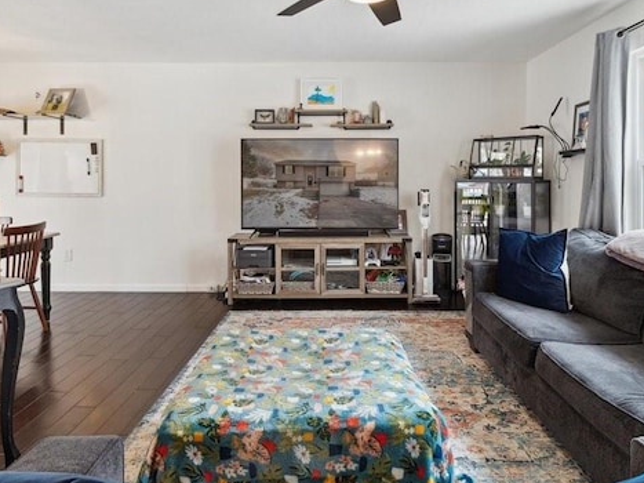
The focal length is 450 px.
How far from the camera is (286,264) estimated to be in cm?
449

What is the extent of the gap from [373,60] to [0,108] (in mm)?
3946

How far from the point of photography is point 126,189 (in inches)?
191

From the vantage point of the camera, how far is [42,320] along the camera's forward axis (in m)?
3.70

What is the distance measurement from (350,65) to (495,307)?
3113mm

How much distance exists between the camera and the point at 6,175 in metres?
4.87

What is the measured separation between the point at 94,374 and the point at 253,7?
2708 millimetres

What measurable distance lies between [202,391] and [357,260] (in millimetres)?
2902

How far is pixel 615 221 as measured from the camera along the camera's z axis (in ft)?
10.1

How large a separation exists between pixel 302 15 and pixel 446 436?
3.04m

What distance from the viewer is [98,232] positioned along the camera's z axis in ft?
16.1

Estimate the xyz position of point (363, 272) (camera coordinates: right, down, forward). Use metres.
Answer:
(0.41, 0.29, 4.43)

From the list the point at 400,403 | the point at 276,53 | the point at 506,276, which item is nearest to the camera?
the point at 400,403

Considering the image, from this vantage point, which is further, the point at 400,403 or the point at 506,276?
the point at 506,276

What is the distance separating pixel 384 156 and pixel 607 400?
3340mm

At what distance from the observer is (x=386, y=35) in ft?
12.5

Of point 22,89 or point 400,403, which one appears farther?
point 22,89

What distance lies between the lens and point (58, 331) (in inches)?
145

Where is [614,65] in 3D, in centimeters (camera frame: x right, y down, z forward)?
(202, -122, 300)

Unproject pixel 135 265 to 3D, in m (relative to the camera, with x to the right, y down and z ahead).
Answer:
(-2.01, 0.25, 4.94)

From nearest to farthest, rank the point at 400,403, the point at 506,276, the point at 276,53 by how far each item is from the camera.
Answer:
the point at 400,403 < the point at 506,276 < the point at 276,53

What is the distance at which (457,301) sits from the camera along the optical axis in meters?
4.49

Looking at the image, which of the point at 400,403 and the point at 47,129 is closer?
the point at 400,403
